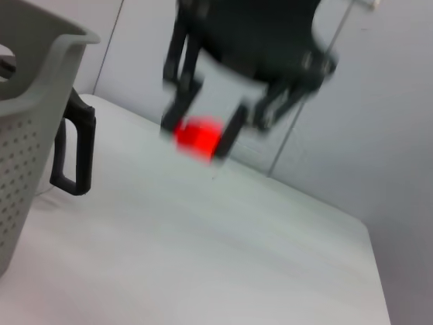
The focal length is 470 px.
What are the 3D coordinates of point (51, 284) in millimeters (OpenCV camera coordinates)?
(-130, 97, 371)

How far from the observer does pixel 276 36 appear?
301mm

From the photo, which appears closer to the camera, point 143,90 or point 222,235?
point 222,235

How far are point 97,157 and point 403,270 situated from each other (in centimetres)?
59.2

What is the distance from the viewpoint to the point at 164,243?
1.648 feet

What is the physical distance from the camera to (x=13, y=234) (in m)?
0.328

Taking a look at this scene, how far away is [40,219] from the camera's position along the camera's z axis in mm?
448

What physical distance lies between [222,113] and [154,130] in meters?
0.133

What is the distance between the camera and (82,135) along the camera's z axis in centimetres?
45.5

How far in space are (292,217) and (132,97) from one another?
403 mm

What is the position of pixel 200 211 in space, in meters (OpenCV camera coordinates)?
(-0.021, 0.064, 0.615)

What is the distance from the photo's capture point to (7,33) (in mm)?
346

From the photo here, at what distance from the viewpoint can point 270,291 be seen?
49.5 cm

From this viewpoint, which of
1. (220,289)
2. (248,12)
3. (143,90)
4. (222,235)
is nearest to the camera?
(248,12)

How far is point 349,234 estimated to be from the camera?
768 mm

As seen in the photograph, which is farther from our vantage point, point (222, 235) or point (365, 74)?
point (365, 74)

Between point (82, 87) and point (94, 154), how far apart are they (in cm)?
29.0

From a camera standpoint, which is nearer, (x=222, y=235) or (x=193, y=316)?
(x=193, y=316)

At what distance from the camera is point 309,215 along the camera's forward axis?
30.62 inches

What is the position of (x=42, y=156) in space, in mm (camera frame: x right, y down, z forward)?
(-116, -4, 315)

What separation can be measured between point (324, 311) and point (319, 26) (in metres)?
0.505

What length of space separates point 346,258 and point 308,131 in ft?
0.893

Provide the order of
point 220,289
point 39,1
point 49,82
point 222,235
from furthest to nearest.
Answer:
1. point 39,1
2. point 222,235
3. point 220,289
4. point 49,82
